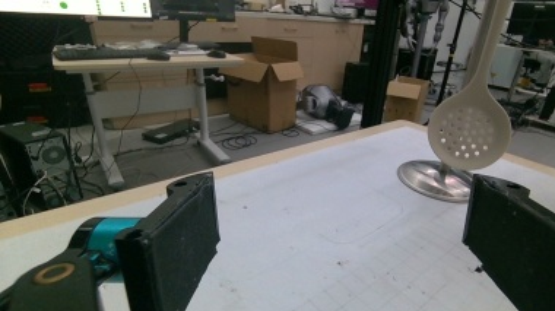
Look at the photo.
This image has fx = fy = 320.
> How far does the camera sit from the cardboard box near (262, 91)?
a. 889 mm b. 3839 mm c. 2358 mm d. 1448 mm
c.
